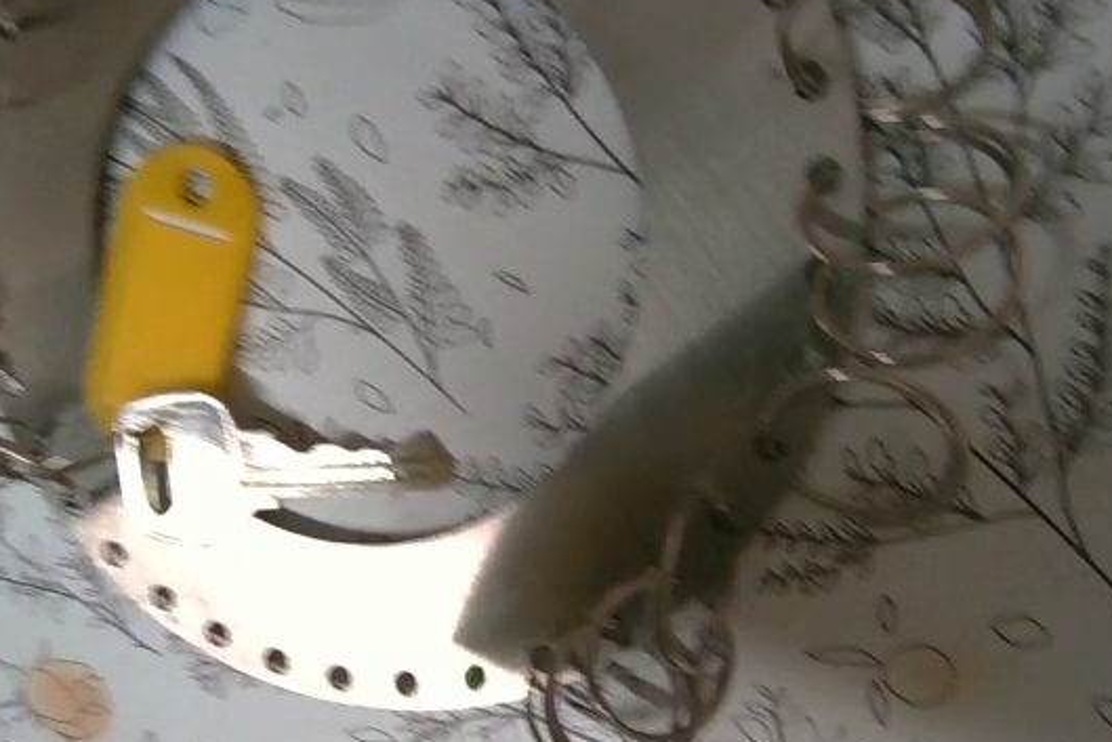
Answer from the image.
How big is the yellow tag along its longest side? Use cm.
Answer: 3.8
What's the distance from my viewpoint to the yellow tag? Use cm.
Answer: 12.4
